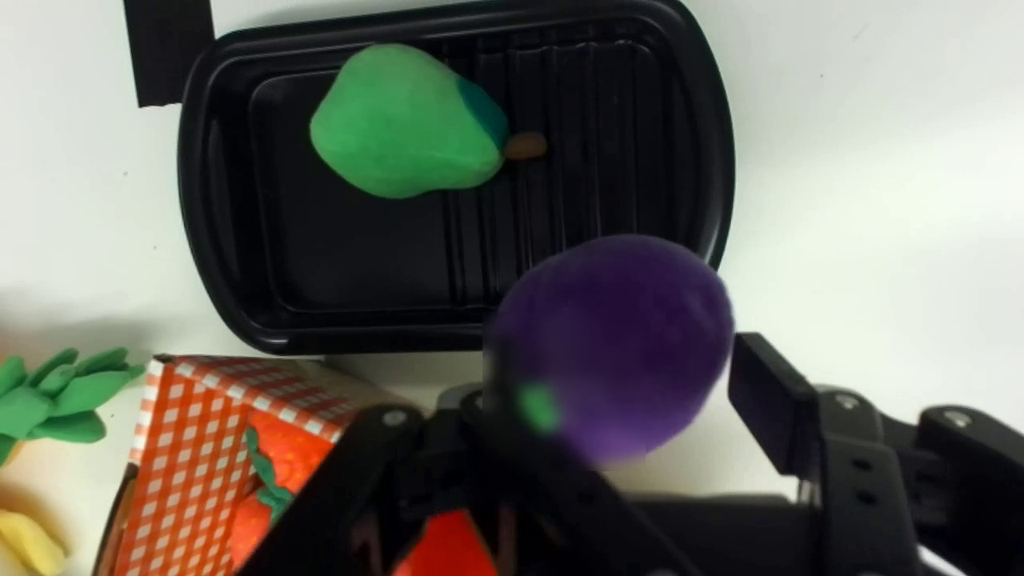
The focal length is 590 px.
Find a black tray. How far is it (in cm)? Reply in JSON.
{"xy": [360, 264], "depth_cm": 30.0}
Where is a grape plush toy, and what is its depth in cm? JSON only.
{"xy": [632, 320], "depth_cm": 14.1}
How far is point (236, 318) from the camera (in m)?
0.284
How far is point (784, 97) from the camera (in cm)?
26.1
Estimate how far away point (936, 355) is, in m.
0.269
